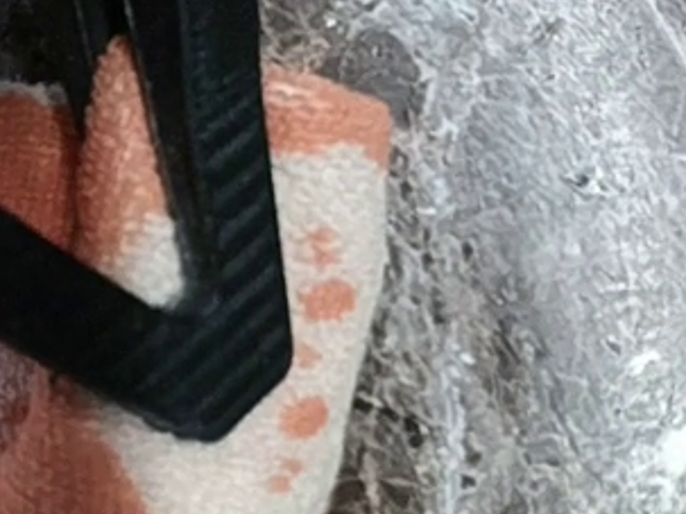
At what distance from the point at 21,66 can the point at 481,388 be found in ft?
0.302

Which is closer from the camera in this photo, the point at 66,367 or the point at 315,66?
the point at 66,367

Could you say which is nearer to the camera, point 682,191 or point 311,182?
point 311,182

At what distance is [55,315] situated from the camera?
0.064 m

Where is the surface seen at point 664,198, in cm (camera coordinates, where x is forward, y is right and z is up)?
(12.0, 5.3, 0.9)

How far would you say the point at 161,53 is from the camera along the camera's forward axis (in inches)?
2.75

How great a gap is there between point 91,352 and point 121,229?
1.4 centimetres

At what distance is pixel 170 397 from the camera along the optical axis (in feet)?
0.247

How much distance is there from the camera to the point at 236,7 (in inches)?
2.73

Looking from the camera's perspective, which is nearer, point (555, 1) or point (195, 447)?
point (195, 447)

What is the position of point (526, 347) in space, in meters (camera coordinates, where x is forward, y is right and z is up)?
(0.120, 0.029, -0.014)

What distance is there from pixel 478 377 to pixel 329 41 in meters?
0.058

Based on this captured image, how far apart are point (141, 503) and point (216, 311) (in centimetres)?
2.2

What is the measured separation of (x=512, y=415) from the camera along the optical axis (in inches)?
4.70

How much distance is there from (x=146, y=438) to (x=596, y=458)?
0.075 meters

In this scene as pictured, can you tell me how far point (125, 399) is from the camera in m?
0.072

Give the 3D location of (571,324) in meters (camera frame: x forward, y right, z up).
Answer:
(0.120, 0.036, -0.011)

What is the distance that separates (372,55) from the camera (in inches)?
4.77

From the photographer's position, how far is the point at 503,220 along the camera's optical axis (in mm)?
120

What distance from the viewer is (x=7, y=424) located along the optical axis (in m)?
0.104

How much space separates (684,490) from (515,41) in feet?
0.258
